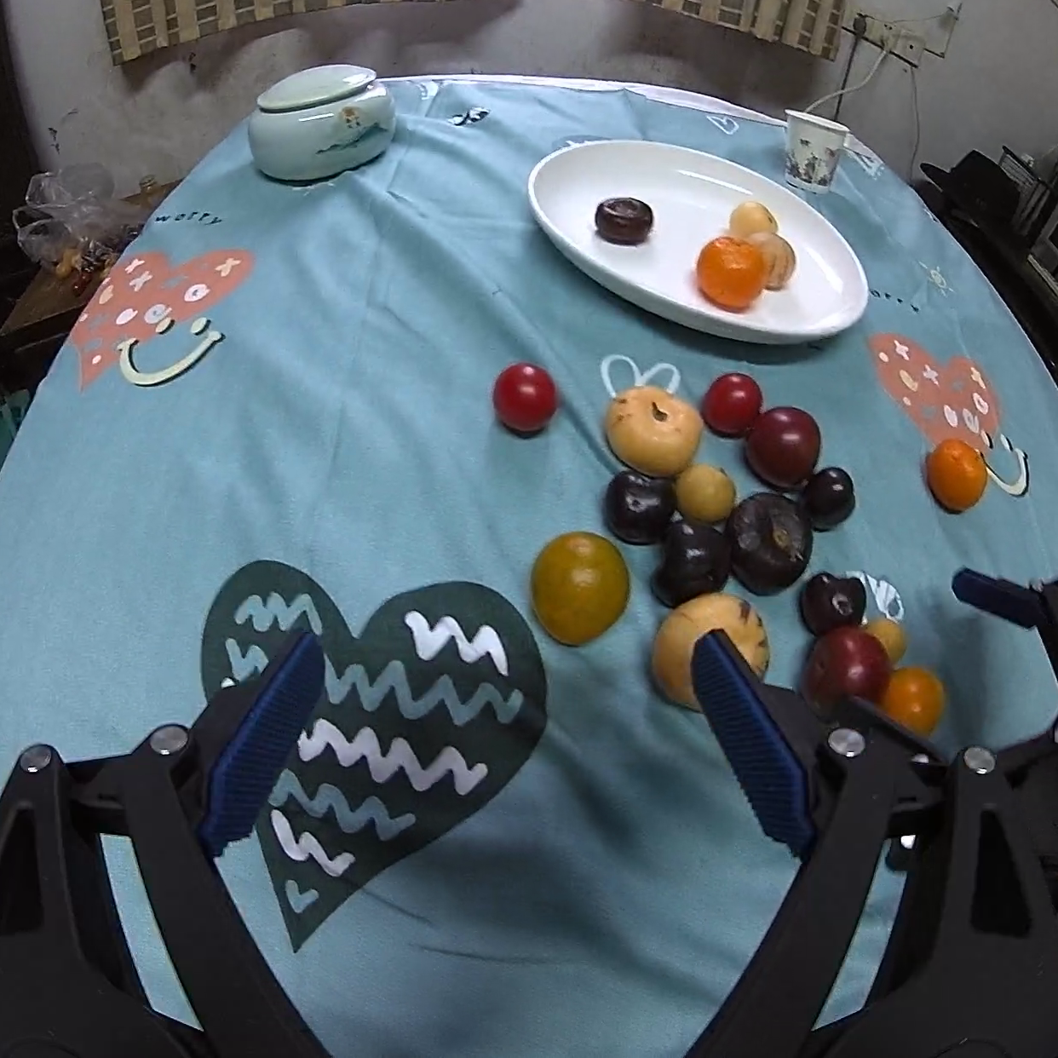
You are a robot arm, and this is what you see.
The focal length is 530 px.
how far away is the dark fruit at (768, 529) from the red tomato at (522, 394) 12 cm.
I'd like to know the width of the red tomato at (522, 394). 3 cm.
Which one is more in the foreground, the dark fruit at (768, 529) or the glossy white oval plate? The dark fruit.
